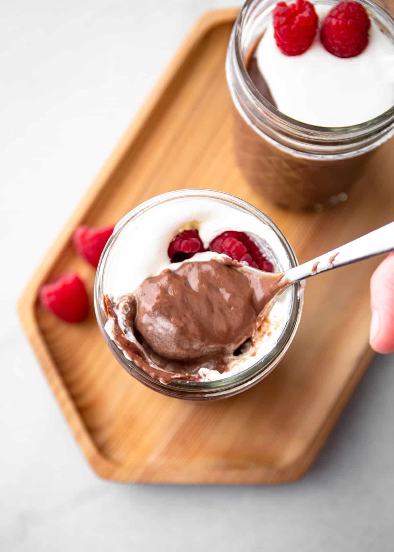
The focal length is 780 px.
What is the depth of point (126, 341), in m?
0.264
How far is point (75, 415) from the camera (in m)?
0.333
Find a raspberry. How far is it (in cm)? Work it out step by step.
Location: (241, 249)
Opposite edges: (216, 237), (273, 266)
Size in pixels = sqrt((273 - 216)^2 + (266 - 237)^2) = 64 px
Actual size: about 2.3 cm
Distance = focal length * actual size / size in pixels = 780 * 2.3 / 64 = 28.0 cm
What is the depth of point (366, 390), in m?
0.368
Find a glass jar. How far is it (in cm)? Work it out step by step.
Location: (273, 254)
Opposite edges: (145, 202), (253, 384)
Size in pixels = sqrt((253 - 145)^2 + (384 - 202)^2) = 212 px
Actual size: about 7.7 cm
Distance = focal length * actual size / size in pixels = 780 * 7.7 / 212 = 28.3 cm
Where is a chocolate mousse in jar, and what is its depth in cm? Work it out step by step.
Location: (195, 295)
Opposite edges: (165, 194), (227, 396)
Size in pixels = sqrt((227 - 165)^2 + (396 - 194)^2) = 211 px
Actual size: about 7.4 cm
Distance = focal length * actual size / size in pixels = 780 * 7.4 / 211 = 27.4 cm
